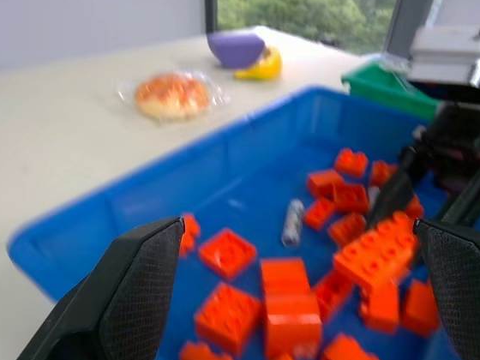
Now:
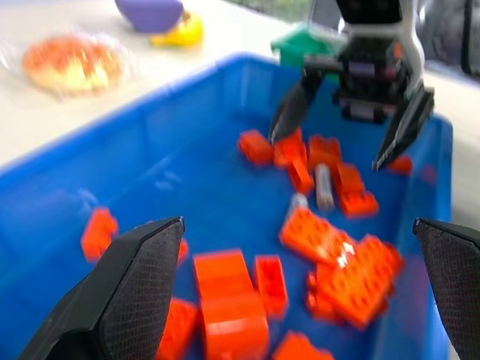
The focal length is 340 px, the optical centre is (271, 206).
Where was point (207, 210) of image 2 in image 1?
[274, 223]
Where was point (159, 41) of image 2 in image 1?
[241, 75]
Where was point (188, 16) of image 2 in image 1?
[268, 53]
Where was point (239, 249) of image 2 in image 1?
[300, 257]
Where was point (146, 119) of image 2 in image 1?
[228, 143]
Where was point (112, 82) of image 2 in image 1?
[201, 111]
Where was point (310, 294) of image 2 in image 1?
[363, 304]
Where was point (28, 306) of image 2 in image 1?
hidden
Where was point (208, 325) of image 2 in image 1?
[269, 316]
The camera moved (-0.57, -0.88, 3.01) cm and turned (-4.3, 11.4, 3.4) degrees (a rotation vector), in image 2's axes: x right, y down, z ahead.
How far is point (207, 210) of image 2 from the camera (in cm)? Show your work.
Same point in image 1: (274, 223)
Lens distortion: small
Without the rotation = (274, 223) rotated by (4.3, -11.4, -3.4) degrees = (206, 199)
Parallax in y = 199 - 210 = -11 px
Pixels from centre = 199 - 206 = -7 px
Depth = (focal length · move down - pixels from centre · move ahead) / parallax = (340 · (-0.88) - (-7) · 3.01) / (-11) = (-299.2 - (-21.07)) / (-11) = -278.13 / (-11) = 25.3 cm
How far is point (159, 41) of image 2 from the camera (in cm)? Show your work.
Same point in image 1: (241, 75)
Lens distortion: small
Without the rotation = (241, 75) rotated by (4.3, -11.4, -3.4) degrees = (159, 43)
Parallax in y = 43 - 41 = 2 px, too small to triangulate
Estimated depth ≈ 50.7 cm
